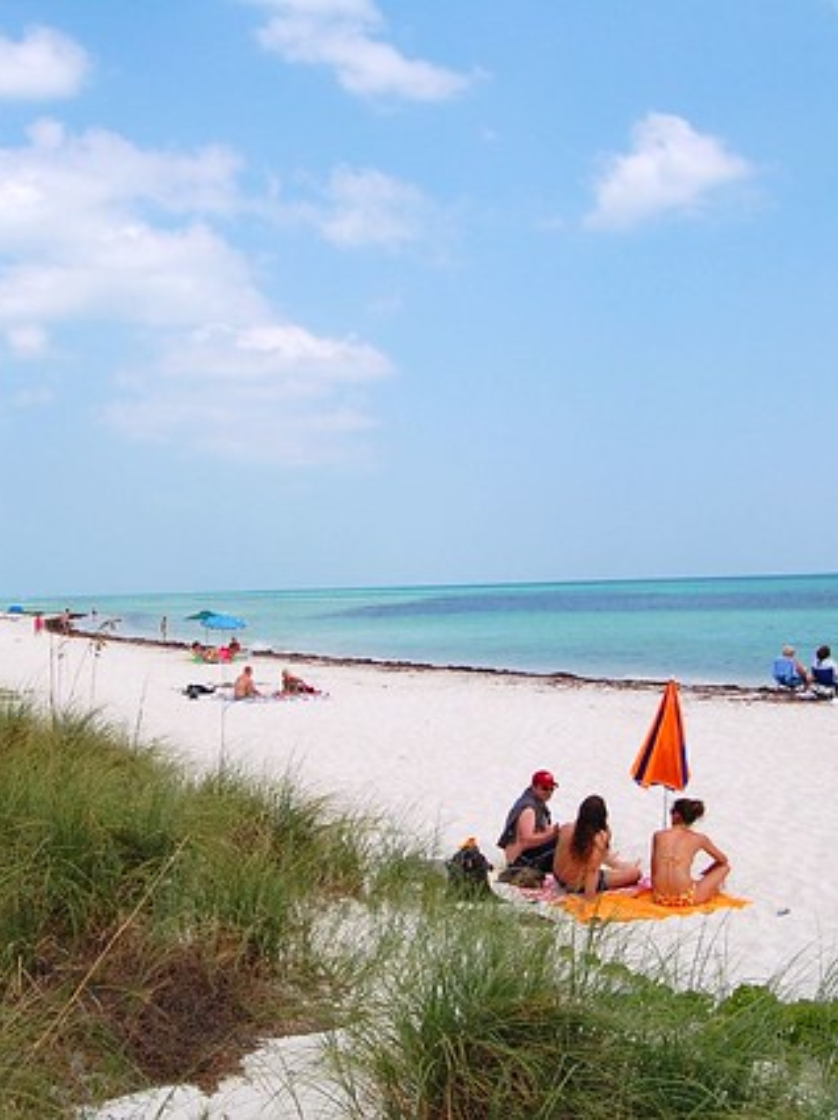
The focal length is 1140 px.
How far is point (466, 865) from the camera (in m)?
6.219
